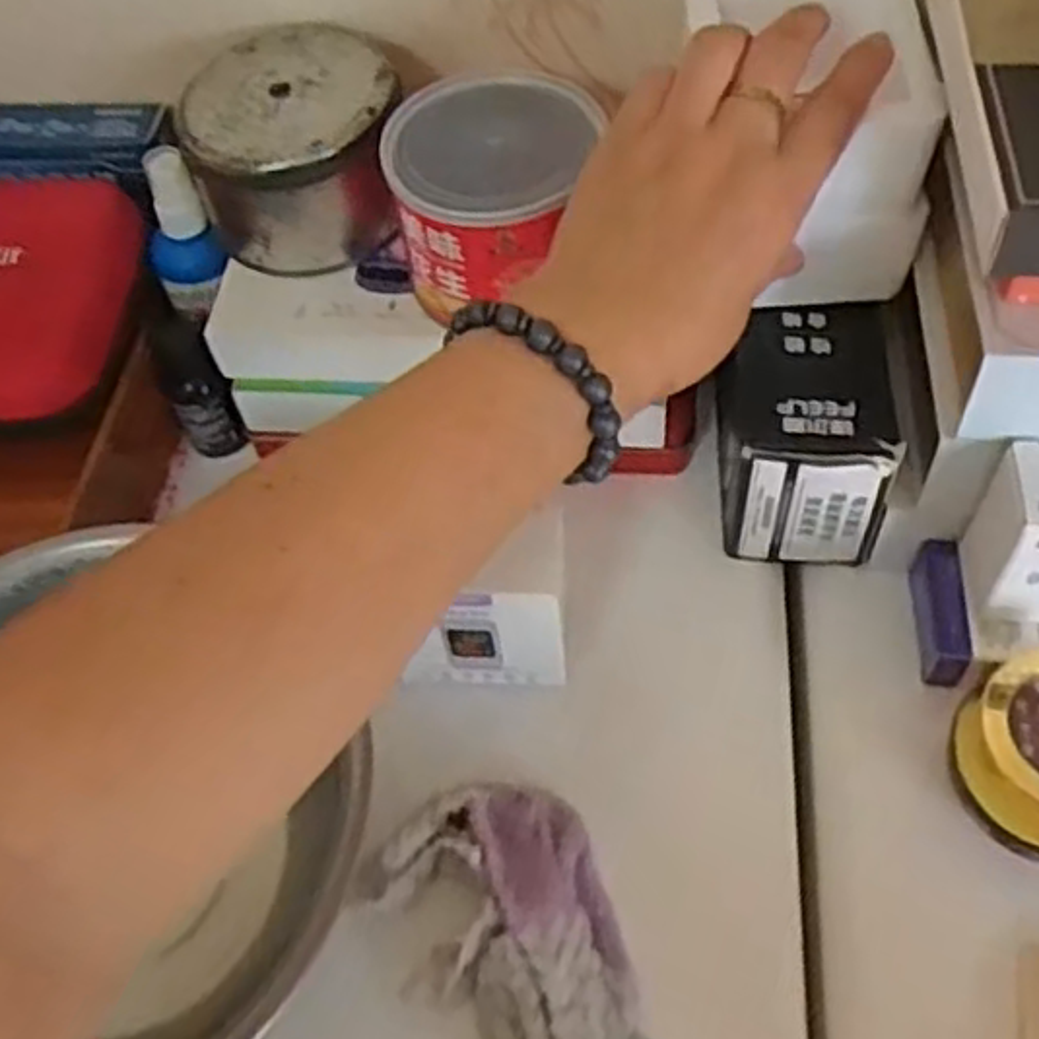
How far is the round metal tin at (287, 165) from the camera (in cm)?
50.1
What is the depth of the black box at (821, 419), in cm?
48.9
